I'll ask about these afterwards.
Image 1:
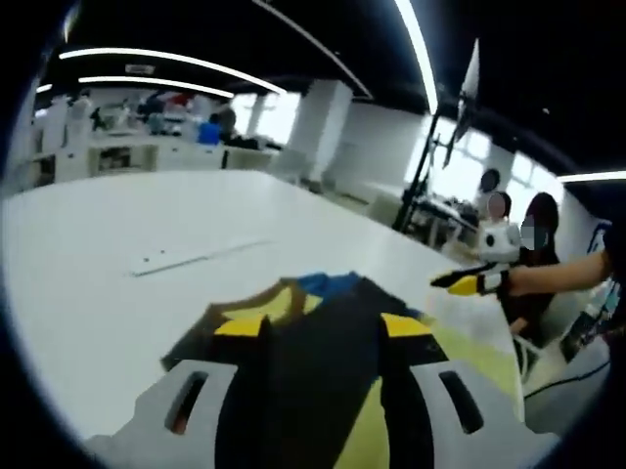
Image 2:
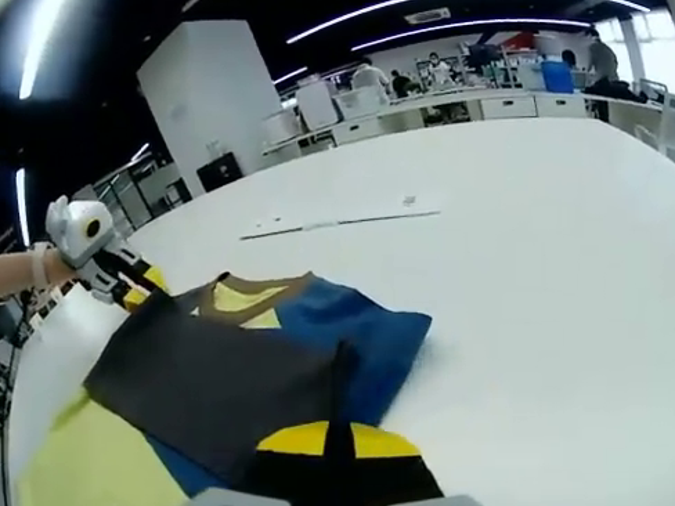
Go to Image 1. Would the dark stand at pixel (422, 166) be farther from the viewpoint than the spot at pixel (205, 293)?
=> yes
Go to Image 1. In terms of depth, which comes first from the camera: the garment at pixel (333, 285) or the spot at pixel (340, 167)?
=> the garment at pixel (333, 285)
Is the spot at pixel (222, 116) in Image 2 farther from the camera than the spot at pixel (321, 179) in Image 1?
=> no
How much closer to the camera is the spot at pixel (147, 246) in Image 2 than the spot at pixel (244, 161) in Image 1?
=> 1.68 meters
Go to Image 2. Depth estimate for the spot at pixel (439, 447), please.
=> approx. 0.10 meters
